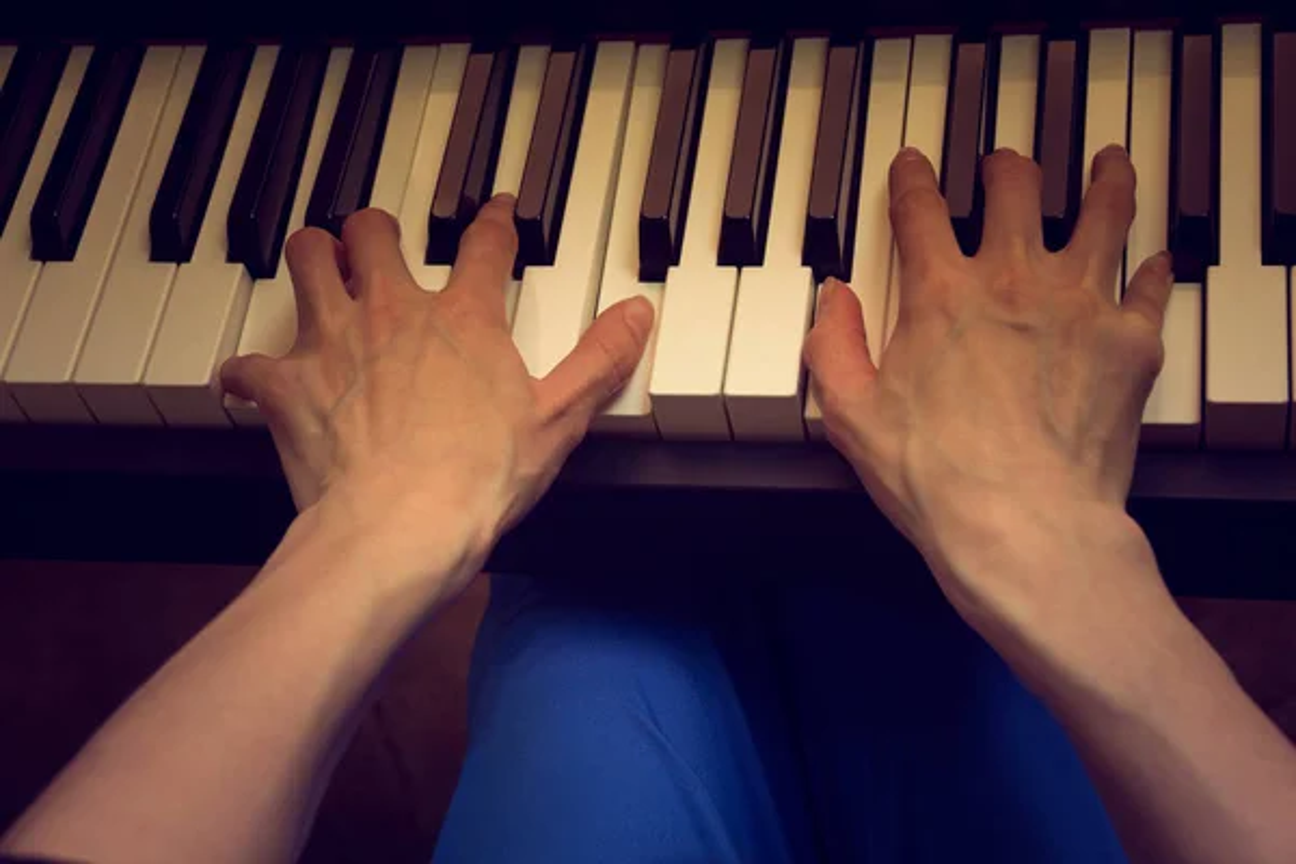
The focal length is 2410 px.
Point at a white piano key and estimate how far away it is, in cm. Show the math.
Pixel: (1245, 275)
Edges: (1240, 24), (1245, 448)
Apparent span = sqrt((1245 - 1240)^2 + (448 - 24)^2) = 424 px
Actual span: about 13.0 cm
Depth = focal length * actual span / apparent span = 2410 * 13.0 / 424 = 73.9 cm
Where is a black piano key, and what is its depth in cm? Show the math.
Pixel: (1195, 156)
Edges: (1193, 281), (1195, 33)
Apparent span = sqrt((1195 - 1193)^2 + (281 - 33)^2) = 248 px
Actual span: about 7.9 cm
Depth = focal length * actual span / apparent span = 2410 * 7.9 / 248 = 76.8 cm
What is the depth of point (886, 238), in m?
0.777
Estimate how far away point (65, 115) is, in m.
0.871
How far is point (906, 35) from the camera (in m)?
0.820
